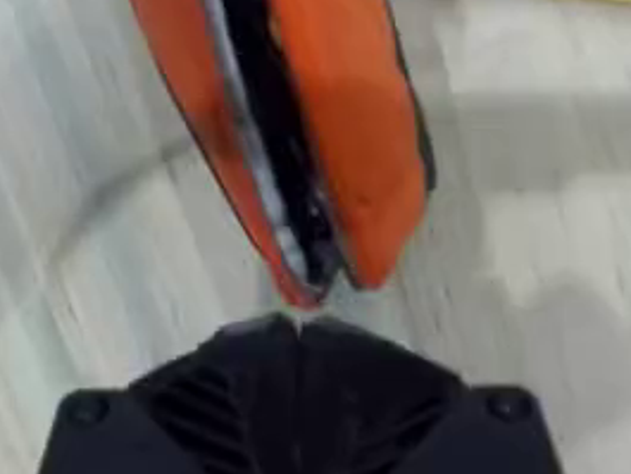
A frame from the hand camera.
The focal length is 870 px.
more distant of pixel (598, 260) / pixel (336, 189): Pixel (598, 260).
viewer distance to pixel (408, 339): 374 mm.
spatial distance pixel (291, 122) to pixel (336, 189): 25 mm.
